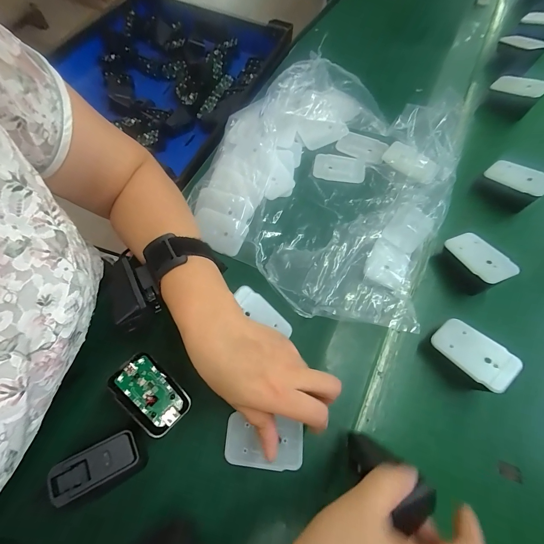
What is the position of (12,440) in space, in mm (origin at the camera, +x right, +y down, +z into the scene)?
(-155, 101, 170)

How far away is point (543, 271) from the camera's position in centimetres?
36.5

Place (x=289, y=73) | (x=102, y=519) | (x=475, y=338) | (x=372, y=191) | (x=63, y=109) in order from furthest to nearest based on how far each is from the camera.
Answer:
(x=372, y=191) → (x=289, y=73) → (x=475, y=338) → (x=102, y=519) → (x=63, y=109)

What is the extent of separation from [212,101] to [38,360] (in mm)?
647

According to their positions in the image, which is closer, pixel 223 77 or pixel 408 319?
pixel 408 319

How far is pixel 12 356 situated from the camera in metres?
0.159

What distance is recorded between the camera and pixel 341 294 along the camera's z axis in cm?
31.8

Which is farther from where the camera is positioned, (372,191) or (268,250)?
(372,191)

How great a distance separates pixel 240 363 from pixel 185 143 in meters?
0.581

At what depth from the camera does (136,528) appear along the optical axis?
9.23 inches

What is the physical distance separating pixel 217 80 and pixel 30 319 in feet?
2.384

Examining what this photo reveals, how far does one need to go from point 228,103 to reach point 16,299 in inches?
24.89

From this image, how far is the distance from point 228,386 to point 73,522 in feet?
0.587

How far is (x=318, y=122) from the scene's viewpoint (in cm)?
40.0

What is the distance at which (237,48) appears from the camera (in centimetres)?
71.5

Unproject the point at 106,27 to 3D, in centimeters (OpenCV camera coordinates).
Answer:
(-39.9, -58.8, 68.5)

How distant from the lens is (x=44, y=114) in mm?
186

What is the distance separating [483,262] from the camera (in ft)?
0.995

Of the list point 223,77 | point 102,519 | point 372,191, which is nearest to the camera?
point 102,519

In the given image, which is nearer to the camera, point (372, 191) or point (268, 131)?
point (268, 131)

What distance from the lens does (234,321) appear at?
0.749 ft

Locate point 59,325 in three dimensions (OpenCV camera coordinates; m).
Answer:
(-0.138, 0.035, 0.185)

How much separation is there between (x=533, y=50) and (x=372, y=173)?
35.1 cm
